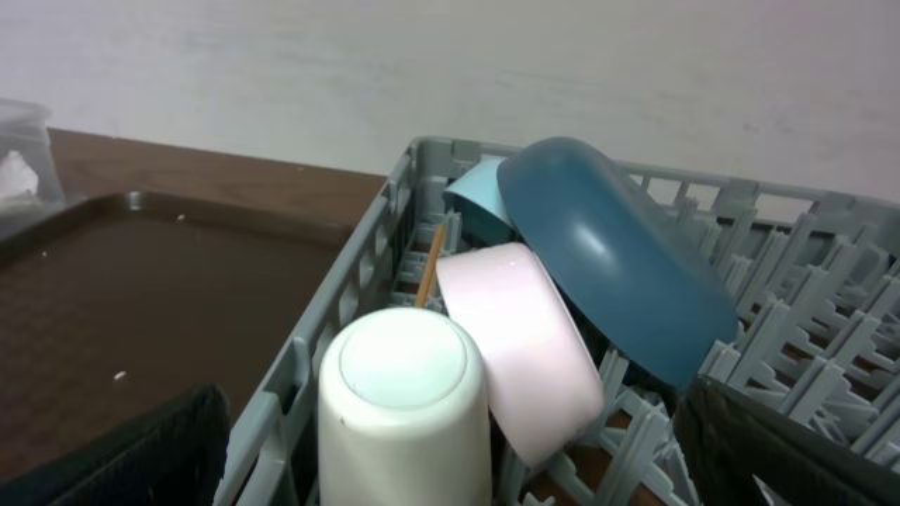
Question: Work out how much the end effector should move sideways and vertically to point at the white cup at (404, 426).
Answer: left: 1.3 cm, down: 3.8 cm

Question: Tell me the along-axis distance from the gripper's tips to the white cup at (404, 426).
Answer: 3.5 cm

